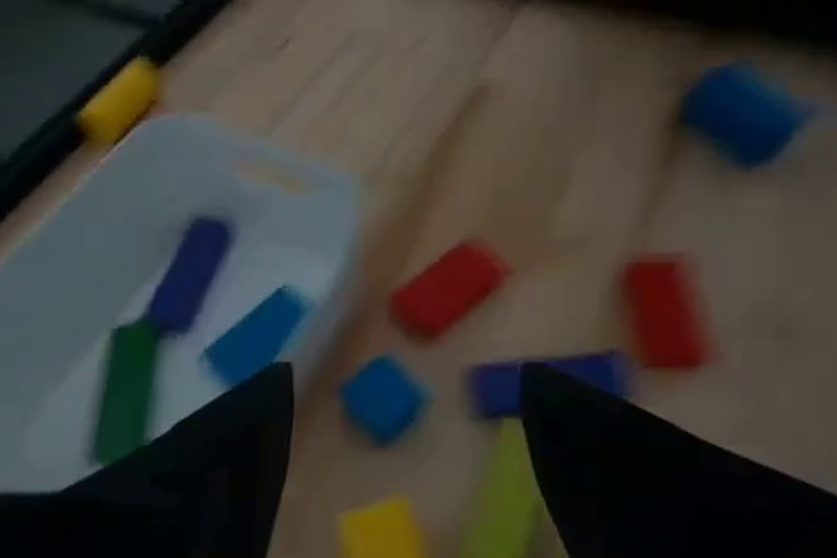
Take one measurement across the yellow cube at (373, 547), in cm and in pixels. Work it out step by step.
Actual size ~ 3.2 cm
Edge pixels: (344, 557), (419, 532)
Size in pixels = sqrt((419 - 344)**2 + (557 - 532)**2) = 79 px
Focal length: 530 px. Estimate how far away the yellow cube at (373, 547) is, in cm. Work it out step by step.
Distance from the camera = focal length * actual size / size in pixels = 530 * 3.2 / 79 = 21.5 cm
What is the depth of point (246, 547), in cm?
7.8
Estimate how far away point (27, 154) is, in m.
0.381
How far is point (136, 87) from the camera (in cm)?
39.6
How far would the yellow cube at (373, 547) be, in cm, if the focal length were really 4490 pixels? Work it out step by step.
Distance from the camera = focal length * actual size / size in pixels = 4490 * 3.2 / 79 = 181.9 cm
